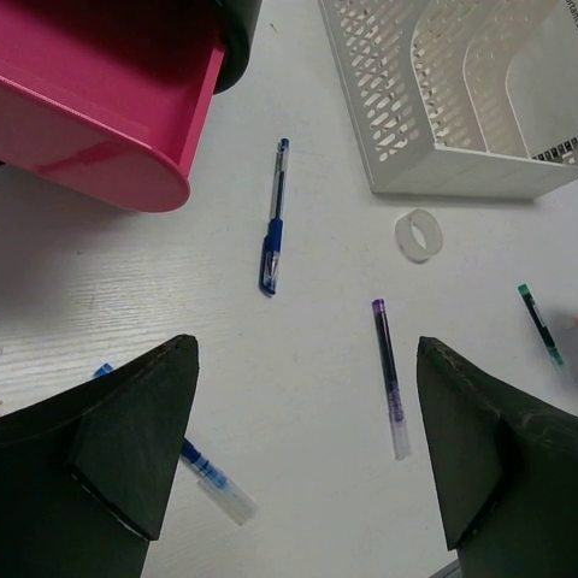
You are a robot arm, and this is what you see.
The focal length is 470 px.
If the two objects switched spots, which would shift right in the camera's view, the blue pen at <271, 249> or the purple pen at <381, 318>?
the blue pen
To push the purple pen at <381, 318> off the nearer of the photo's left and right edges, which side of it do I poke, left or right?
left
